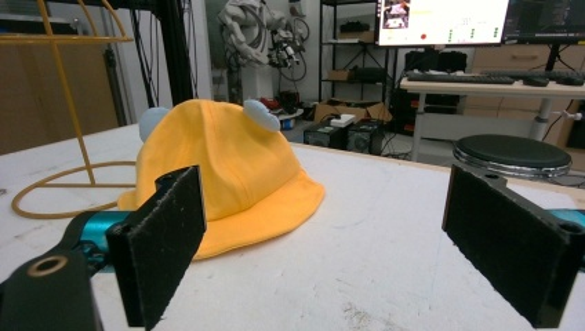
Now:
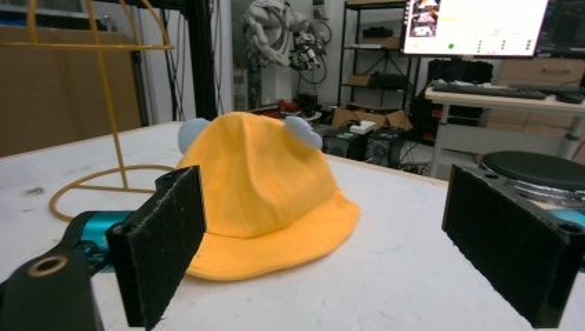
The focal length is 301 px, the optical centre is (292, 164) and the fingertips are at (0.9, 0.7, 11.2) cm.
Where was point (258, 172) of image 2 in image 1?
[218, 156]
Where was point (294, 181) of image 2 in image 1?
[256, 163]
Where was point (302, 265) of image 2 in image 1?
[264, 242]
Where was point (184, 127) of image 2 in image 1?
[144, 116]
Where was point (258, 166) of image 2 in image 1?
[219, 150]
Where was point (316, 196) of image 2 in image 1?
[279, 177]
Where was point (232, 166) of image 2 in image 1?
[194, 152]
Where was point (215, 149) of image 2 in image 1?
[176, 136]
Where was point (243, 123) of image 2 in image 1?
[202, 109]
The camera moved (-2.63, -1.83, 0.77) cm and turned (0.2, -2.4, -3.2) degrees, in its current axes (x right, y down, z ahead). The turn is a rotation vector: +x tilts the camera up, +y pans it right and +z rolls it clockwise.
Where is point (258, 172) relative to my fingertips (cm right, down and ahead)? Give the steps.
Match in image 1: (218, 156)
Lens distortion: small
Corrected for the turn = (218, 156) rotated by (-0.2, 2.4, 3.2) degrees = (232, 153)
Parallax in x = 232 - 258 = -26 px
Pixels from centre = 232 - 292 = -60 px
Depth = (focal length × move right - pixels from centre × move ahead) / parallax = (301 × (-2.63) - (-60) × 0.77) / (-26) = (-791.63 - (-46.2)) / (-26) = -745.43 / (-26) = 28.7 cm
Right of the camera = (x - centre x) × depth / focal length = (258 - 292) × 28.7 / 301 = -3.2 cm
Down from the camera = (y - centre y) × depth / focal length = (172 - 164) × 28.7 / 301 = 0.8 cm
From the fingertips = (right, down, depth) - fingertips = (-3.2, 0.8, 28.7) - (0.9, 0.7, 11.2) = (-4.1, 0.1, 17.5) cm
Between the fingers? no
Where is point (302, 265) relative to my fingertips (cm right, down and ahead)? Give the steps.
Match in image 1: (264, 242)
Lens distortion: small
Corrected for the turn = (264, 242) rotated by (-0.2, 2.4, 3.2) degrees = (272, 242)
Parallax in x = 272 - 302 = -30 px
Pixels from centre = 272 - 292 = -20 px
Depth = (focal length × move right - pixels from centre × move ahead) / parallax = (301 × (-2.63) - (-20) × 0.77) / (-30) = (-791.63 - (-15.4)) / (-30) = -776.23 / (-30) = 25.9 cm
Right of the camera = (x - centre x) × depth / focal length = (302 - 292) × 25.9 / 301 = 0.9 cm
Down from the camera = (y - centre y) × depth / focal length = (265 - 164) × 25.9 / 301 = 8.7 cm
From the fingertips = (right, down, depth) - fingertips = (0.9, 8.7, 25.9) - (0.9, 0.7, 11.2) = (0.0, 8.0, 14.7) cm
Between the fingers? no
